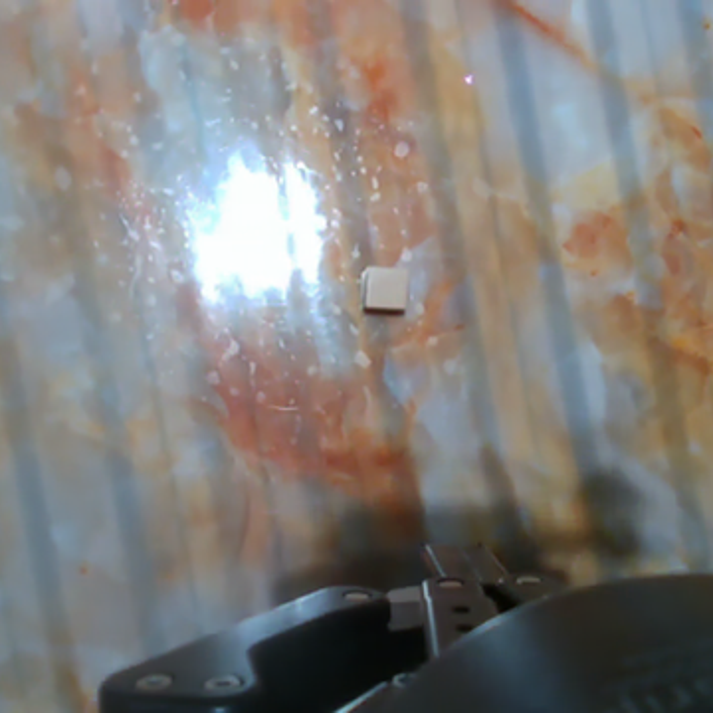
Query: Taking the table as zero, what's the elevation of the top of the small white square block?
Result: Its top is 1.6 cm up.
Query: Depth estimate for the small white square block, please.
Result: About 42.9 cm.
